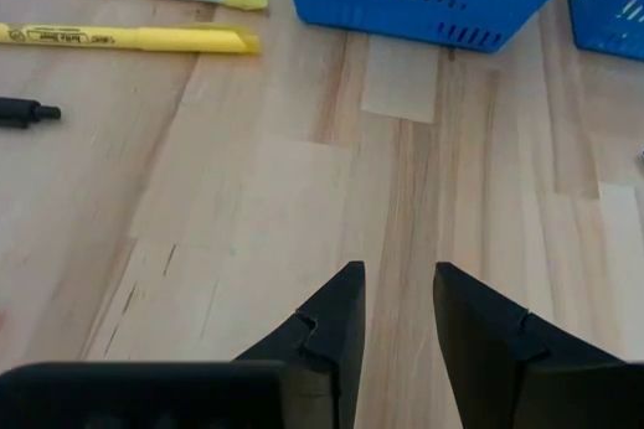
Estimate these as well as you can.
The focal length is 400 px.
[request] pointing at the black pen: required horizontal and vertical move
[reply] 17.8 cm left and 3.3 cm up
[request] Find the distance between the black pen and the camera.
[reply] 18.5 cm
